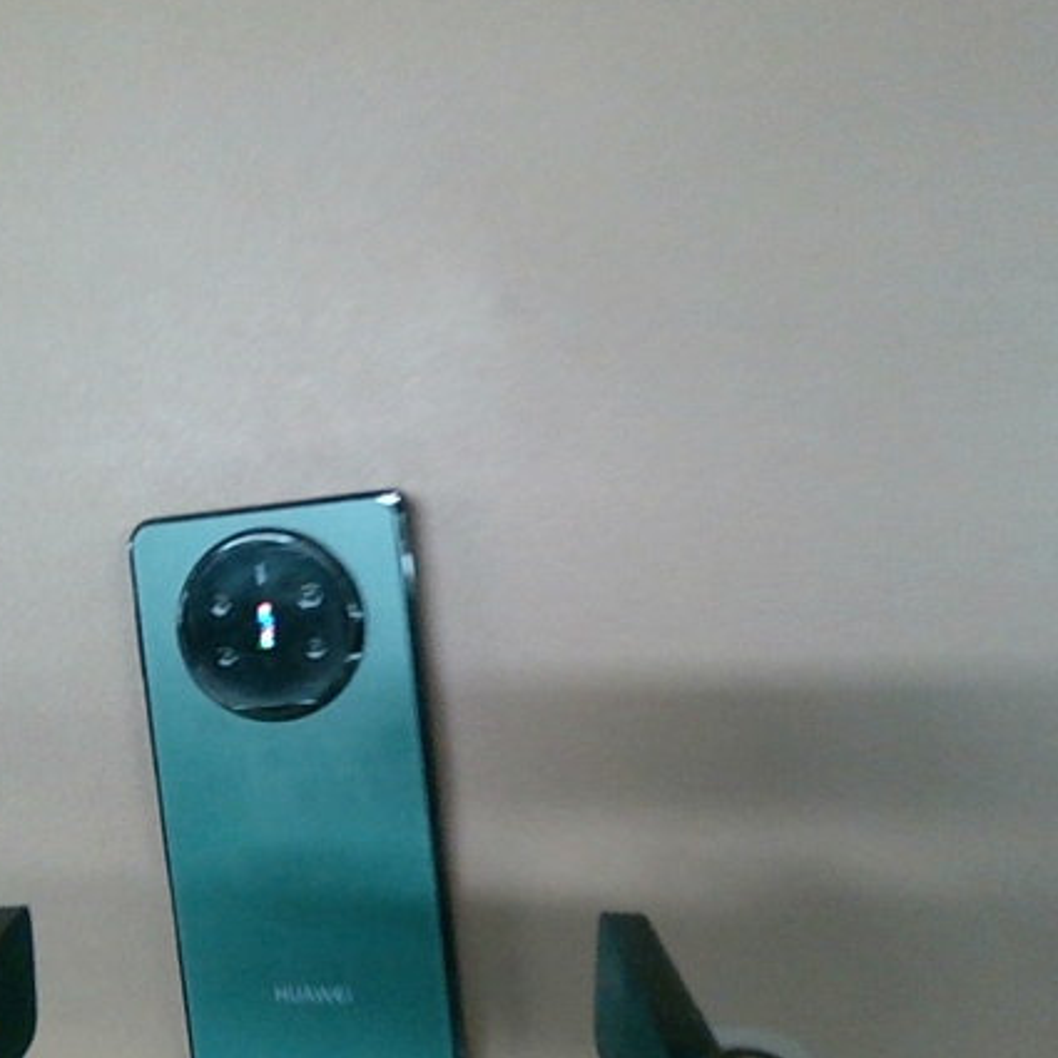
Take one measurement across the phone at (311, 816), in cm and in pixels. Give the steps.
Real size ≈ 6.8 cm
Edges: (166, 833), (433, 803)
Apparent size = sqrt((433 - 166)^2 + (833 - 803)^2) = 269 px
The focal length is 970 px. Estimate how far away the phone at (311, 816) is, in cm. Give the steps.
Distance = focal length * real size / apparent size = 970 * 6.8 / 269 = 24.5 cm
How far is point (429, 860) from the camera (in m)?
0.23
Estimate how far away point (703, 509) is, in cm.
23.1
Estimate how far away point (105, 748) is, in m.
0.26
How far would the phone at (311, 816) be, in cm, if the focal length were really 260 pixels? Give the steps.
Distance = focal length * real size / apparent size = 260 * 6.8 / 269 = 6.6 cm
